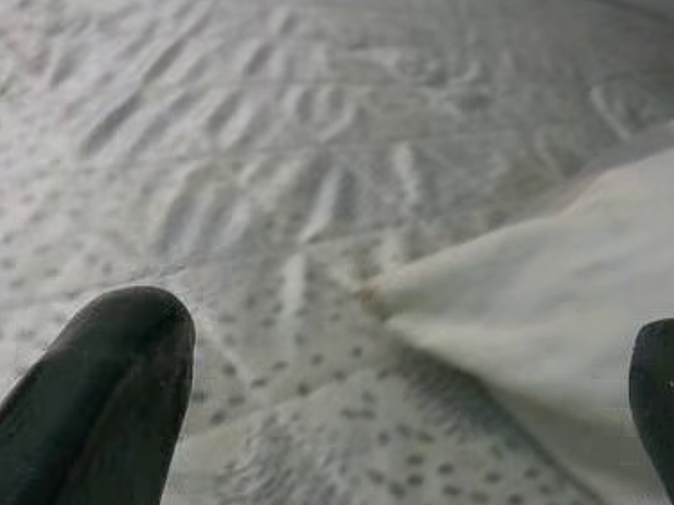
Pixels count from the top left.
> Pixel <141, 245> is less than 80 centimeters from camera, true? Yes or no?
yes
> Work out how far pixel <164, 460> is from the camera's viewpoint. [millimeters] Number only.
93
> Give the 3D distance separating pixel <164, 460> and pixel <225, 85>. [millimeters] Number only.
538
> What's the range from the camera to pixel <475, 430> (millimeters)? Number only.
356
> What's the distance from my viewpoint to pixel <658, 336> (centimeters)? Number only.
9.7
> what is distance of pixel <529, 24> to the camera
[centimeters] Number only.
107.5
